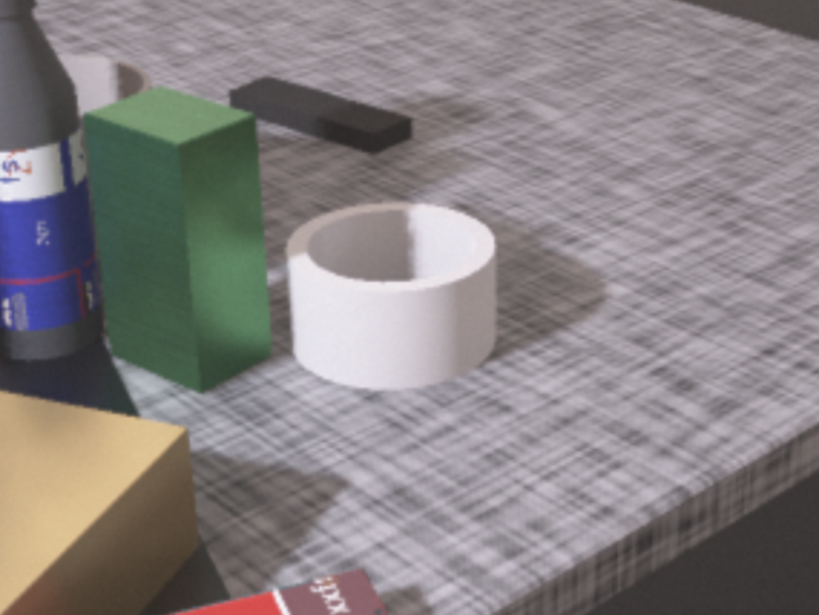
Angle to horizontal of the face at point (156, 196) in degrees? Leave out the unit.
90
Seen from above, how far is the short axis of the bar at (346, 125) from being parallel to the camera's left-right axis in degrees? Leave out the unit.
49
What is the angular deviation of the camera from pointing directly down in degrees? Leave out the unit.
63
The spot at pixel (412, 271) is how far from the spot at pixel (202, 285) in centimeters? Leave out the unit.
12.4
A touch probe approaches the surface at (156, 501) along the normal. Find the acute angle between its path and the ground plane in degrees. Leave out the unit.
0
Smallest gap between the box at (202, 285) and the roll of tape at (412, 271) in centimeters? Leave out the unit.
1.0
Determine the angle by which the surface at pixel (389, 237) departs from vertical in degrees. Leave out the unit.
0
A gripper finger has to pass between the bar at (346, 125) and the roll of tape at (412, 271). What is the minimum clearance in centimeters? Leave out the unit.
17.9
